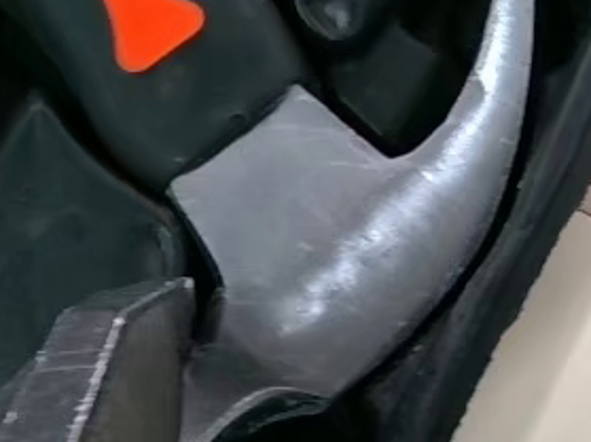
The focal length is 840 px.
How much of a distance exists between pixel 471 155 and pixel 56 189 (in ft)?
0.216

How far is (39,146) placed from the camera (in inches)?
5.31

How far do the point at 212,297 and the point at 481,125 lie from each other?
0.042 m

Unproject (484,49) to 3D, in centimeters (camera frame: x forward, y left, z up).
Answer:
(11.2, -2.5, 2.3)

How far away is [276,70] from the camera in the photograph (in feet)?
0.395

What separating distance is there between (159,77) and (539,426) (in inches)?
3.10

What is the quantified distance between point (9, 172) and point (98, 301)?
52mm

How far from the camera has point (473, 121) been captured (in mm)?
105

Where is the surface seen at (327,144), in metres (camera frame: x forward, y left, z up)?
(0.116, -0.004, 0.010)

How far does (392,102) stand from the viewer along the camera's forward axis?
127 mm

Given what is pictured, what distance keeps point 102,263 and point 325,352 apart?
0.133 ft

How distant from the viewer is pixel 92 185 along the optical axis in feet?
0.432

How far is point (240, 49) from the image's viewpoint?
0.120m

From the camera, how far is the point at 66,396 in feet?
0.226

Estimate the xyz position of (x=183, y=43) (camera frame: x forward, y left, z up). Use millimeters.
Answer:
(120, 15, 25)

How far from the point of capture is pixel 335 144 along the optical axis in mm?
116

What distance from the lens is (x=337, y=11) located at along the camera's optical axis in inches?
4.82

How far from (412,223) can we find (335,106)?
29 millimetres
